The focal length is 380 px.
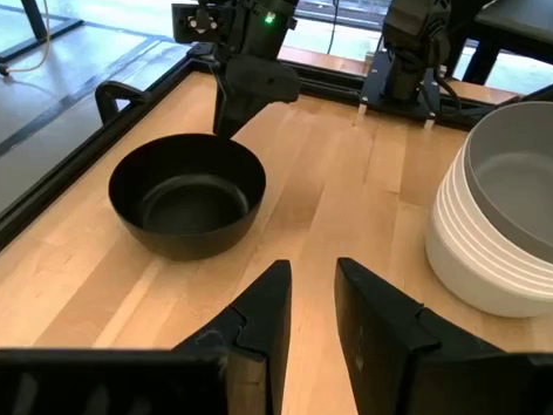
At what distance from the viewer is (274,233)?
1.386ft

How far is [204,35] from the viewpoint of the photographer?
0.359 meters

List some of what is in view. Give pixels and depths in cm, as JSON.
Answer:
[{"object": "glossy black bowl", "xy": [186, 190], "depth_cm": 45.6}]

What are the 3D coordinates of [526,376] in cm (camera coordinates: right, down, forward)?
(2.3, 1.5, 3.4)

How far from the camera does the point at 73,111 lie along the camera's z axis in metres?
2.099

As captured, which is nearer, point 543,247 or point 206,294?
point 543,247

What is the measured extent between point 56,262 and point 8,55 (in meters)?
2.749

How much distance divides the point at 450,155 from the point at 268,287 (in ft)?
1.787

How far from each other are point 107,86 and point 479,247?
526 mm

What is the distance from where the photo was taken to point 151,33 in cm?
290.9

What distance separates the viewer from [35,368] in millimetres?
34

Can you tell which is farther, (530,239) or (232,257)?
(232,257)

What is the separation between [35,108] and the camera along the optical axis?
2098mm

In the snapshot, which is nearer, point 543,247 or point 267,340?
point 267,340

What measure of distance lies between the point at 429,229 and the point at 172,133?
1.198ft

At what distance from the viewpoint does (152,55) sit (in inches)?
104.28

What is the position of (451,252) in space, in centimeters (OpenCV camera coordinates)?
(16.6, 4.3, 35.8)

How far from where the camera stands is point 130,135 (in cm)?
53.0
